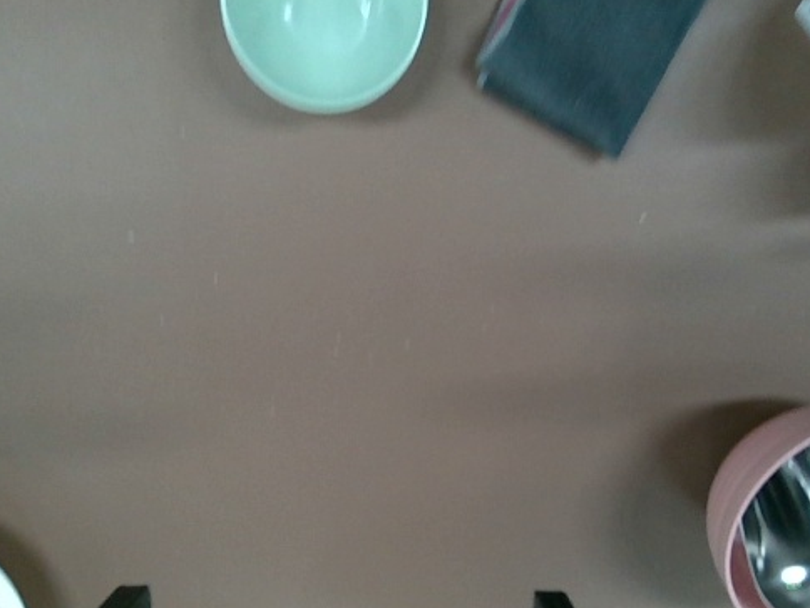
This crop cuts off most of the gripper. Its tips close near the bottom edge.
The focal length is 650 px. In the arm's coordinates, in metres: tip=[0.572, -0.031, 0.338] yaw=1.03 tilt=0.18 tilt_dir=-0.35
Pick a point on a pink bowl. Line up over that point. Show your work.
Pink bowl: at (805, 426)
Where the gripper would land: (355, 317)
Offset right in the picture ≈ 0.319 m
Offset up in the picture ≈ -0.071 m
Picture right, in the arm's axes = (cos(yaw), sin(yaw)) = (cos(1.03), sin(1.03)) = (0.515, 0.857)
Picture up, in the arm's axes = (-sin(yaw), cos(yaw)) = (-0.857, 0.515)
Move = offset right · picture right + offset up · picture up = 0.319 · (0.515, 0.857) + (-0.071) · (-0.857, 0.515) = (0.225, 0.237) m
Goal = tip + move = (0.572, -0.031) + (0.225, 0.237) = (0.797, 0.206) m
Length of the move = √(0.225² + 0.237²) = 0.327 m
Lined up before moving (within 0.02 m)? 0.327 ≥ 0.02, so no
